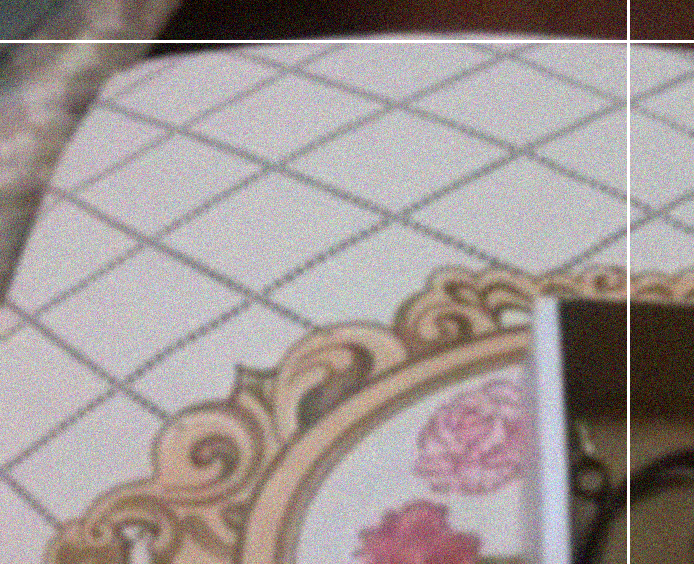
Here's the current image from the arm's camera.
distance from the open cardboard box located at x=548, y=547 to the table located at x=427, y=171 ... 0.18 meters.
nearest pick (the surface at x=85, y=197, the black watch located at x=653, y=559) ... The black watch located at x=653, y=559.
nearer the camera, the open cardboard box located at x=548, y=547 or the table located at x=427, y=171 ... The open cardboard box.
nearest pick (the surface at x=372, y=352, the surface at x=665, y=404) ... The surface at x=665, y=404.
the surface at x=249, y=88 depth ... 0.32 meters.
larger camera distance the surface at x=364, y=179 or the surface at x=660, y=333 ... The surface at x=364, y=179.
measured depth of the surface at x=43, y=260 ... 0.28 meters.
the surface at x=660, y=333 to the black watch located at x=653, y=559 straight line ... 0.08 meters.
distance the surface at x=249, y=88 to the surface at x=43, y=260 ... 0.13 meters.
